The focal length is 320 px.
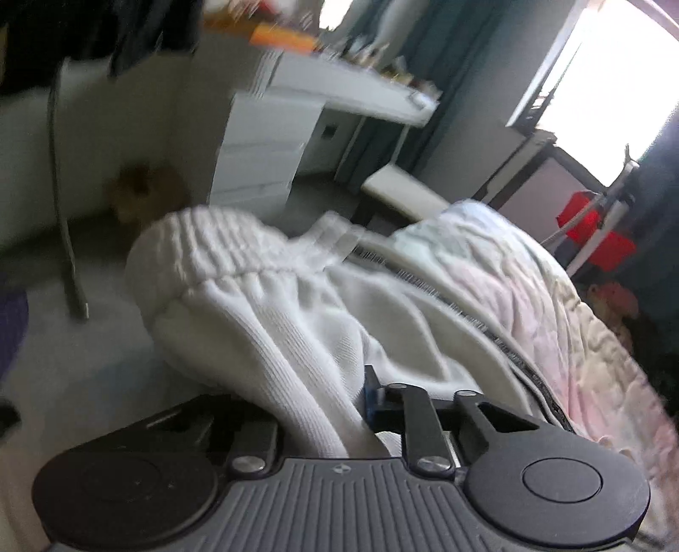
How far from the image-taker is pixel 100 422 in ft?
1.808

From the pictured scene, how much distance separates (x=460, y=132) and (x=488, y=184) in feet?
2.158

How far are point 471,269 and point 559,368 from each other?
193 mm

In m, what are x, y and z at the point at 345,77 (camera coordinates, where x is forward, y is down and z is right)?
(0.906, -0.745, 0.003)

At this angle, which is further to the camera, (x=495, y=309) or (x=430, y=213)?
(x=430, y=213)

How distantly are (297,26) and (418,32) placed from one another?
1155mm

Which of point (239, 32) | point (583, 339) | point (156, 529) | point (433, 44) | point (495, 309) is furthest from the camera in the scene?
point (433, 44)

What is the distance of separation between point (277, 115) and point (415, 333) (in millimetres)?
886

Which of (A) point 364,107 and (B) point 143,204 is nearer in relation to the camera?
(B) point 143,204

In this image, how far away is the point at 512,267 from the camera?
44.9 cm

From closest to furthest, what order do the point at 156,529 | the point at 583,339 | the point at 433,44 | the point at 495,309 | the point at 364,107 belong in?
the point at 156,529 < the point at 495,309 < the point at 583,339 < the point at 364,107 < the point at 433,44

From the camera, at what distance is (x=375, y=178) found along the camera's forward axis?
114.0 cm

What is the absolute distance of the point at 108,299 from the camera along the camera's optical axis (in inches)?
30.37

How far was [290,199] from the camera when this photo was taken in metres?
1.594

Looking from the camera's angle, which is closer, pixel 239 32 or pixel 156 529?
pixel 156 529

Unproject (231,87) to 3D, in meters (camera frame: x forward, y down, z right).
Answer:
(0.709, -0.580, -0.317)

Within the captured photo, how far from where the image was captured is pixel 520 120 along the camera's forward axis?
143.4 centimetres

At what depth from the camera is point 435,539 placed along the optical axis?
38mm

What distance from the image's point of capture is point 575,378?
370 mm

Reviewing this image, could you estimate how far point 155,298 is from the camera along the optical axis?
0.353 ft

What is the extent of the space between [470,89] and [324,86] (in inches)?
44.25

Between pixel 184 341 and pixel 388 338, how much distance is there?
0.475 ft

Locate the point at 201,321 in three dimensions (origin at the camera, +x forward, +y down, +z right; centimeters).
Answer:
(10.1, 1.0, -4.9)
